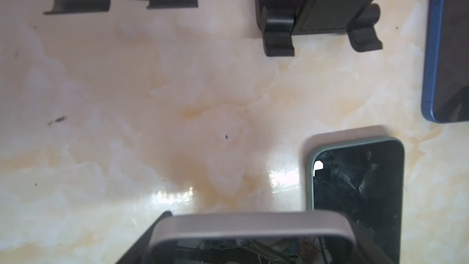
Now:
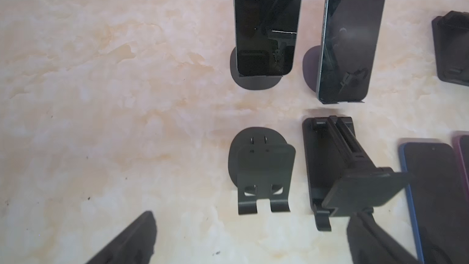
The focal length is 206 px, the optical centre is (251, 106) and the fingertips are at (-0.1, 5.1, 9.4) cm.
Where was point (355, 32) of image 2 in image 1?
out of view
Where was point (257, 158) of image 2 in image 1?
out of view
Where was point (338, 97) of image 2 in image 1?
out of view
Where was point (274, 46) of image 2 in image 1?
out of view
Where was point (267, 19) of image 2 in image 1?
out of view
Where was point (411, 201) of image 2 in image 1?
[438, 17]
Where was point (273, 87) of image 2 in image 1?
out of view
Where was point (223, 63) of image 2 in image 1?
out of view
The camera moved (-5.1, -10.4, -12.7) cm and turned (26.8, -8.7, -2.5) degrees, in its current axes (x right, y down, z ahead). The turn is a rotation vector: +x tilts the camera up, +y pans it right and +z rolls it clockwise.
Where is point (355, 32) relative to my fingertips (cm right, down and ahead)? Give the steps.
Same point in image 1: out of view, so can't triangulate
Depth by eye ≈ 25.0 cm
Right of the camera ≈ 12.7 cm
Down from the camera ≈ -8.4 cm
Offset = (right, down, depth) - fingertips = (12.7, -8.4, 25.0) - (-0.1, 5.1, 9.4) = (12.8, -13.5, 15.6) cm
Between the fingers? no
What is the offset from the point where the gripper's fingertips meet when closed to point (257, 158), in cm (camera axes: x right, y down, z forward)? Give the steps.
Same point in image 1: out of view, so can't triangulate
Depth by eye ≈ 19.3 cm
Right of the camera ≈ 0.5 cm
Down from the camera ≈ 4.5 cm
Offset = (right, down, depth) - fingertips = (0.5, 4.5, 19.3) - (-0.1, 5.1, 9.4) = (0.6, -0.6, 9.9) cm
Between the fingers? no
